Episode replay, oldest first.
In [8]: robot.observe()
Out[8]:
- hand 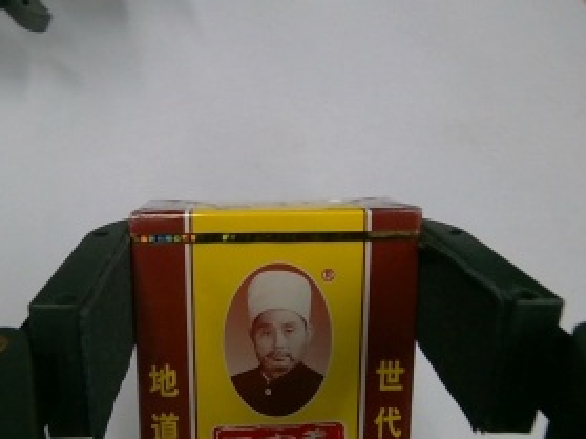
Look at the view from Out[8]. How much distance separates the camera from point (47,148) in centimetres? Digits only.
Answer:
20.7
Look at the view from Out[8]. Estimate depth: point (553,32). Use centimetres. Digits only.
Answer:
39.6
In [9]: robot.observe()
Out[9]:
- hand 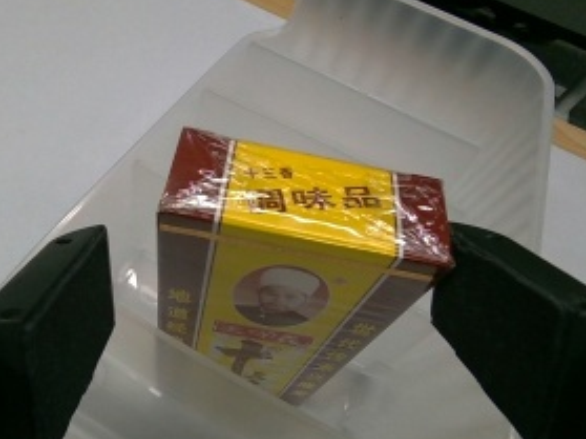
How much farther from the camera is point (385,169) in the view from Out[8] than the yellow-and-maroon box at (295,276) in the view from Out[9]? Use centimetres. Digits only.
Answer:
16.1
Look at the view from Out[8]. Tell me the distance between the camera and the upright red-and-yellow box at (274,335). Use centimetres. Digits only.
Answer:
8.9
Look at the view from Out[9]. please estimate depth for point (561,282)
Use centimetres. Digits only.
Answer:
7.7
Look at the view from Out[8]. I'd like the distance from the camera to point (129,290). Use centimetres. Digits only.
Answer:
8.2
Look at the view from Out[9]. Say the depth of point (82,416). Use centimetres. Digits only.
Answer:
16.9
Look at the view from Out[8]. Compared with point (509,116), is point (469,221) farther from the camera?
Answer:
nope
